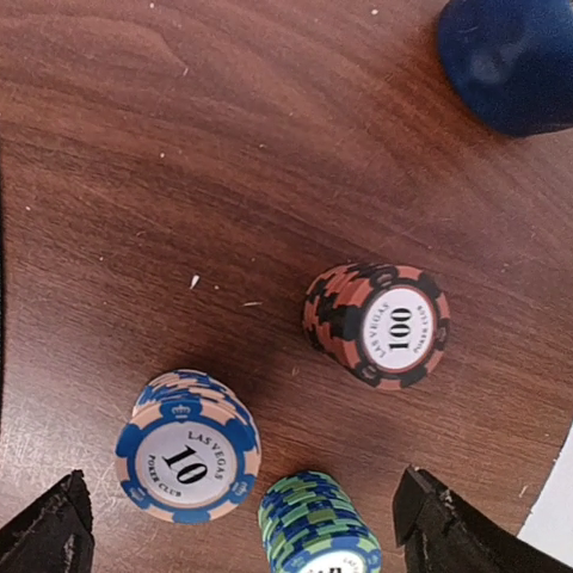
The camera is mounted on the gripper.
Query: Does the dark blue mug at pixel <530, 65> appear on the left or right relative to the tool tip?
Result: right
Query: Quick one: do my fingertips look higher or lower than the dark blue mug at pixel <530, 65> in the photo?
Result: lower
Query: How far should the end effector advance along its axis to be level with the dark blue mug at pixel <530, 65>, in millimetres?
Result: 71 millimetres
